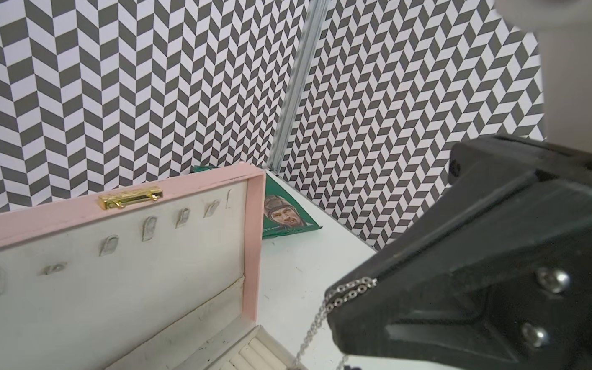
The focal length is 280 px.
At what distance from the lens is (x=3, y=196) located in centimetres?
41.0

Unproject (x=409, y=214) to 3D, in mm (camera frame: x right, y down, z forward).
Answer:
(278, 69, 682)

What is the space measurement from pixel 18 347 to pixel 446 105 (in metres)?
0.69

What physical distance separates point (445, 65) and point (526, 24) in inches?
23.21

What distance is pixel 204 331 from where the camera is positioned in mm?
289

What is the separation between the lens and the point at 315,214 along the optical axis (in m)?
0.72

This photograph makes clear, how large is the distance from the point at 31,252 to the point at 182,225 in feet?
0.31

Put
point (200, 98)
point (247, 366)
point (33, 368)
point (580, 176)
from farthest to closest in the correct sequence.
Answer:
point (200, 98)
point (247, 366)
point (33, 368)
point (580, 176)

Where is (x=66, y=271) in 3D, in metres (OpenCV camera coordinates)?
(-0.137, 0.049, 0.163)

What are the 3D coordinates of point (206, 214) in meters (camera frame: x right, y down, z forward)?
(-0.079, 0.026, 0.247)

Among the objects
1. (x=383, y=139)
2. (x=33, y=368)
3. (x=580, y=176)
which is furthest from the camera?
(x=383, y=139)

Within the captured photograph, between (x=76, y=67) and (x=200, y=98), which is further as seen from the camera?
(x=200, y=98)

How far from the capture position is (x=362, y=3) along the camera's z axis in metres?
0.66

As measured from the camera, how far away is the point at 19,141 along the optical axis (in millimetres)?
400

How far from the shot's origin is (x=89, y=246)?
17.0 cm

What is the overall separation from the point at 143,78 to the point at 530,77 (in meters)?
0.67

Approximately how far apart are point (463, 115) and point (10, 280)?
2.227 ft

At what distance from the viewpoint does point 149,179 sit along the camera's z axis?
0.59m

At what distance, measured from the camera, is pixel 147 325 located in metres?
0.23

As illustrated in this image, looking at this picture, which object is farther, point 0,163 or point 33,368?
point 0,163

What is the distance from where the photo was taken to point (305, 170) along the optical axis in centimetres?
84.3

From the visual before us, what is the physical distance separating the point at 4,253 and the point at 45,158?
387 millimetres

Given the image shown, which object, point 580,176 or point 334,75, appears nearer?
point 580,176
